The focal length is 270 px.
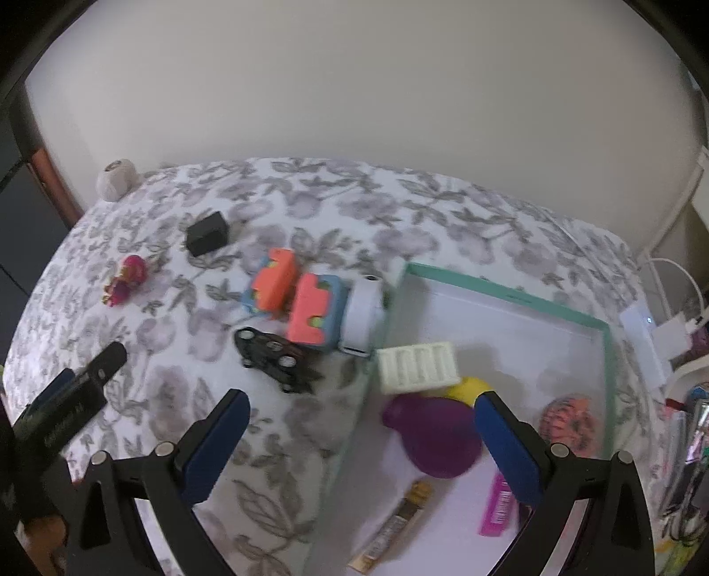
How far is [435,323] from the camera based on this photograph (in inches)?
9.26

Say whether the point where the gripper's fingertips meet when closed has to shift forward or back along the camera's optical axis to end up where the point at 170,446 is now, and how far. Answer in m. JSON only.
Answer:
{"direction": "back", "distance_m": 0.065}

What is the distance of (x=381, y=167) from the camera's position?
36.9cm

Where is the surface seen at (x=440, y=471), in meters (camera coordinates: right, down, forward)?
(0.049, 0.097, 0.140)

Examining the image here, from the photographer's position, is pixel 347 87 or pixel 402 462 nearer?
pixel 402 462

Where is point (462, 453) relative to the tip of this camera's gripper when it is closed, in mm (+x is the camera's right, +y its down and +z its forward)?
(59, 45, 6)

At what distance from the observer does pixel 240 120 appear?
0.371 metres

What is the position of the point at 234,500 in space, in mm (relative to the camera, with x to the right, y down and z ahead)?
(-101, 151, 163)

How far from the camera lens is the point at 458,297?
24.6 cm

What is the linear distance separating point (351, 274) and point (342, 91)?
0.292 metres

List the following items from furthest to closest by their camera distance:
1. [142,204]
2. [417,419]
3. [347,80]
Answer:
[142,204] → [347,80] → [417,419]

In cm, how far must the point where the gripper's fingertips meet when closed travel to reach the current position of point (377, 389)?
8.2

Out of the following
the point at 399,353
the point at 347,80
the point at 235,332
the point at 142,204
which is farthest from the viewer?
the point at 142,204

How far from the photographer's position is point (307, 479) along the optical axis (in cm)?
17.6

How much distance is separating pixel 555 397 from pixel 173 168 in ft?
2.512

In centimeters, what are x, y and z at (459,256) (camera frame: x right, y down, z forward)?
(10.8, -6.0, 27.7)

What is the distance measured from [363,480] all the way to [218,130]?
596mm

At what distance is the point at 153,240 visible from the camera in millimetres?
321

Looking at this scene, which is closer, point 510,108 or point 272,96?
point 510,108

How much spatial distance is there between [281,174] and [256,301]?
0.248 meters

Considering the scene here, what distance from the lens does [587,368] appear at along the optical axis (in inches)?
7.97

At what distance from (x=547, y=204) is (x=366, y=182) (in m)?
0.297

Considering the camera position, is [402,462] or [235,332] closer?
[402,462]

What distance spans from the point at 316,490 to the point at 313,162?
429mm

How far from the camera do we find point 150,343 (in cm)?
23.5

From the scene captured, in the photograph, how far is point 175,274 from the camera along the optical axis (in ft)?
0.924

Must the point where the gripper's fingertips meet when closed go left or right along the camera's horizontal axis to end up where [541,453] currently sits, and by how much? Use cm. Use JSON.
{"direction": "right", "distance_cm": 5.5}
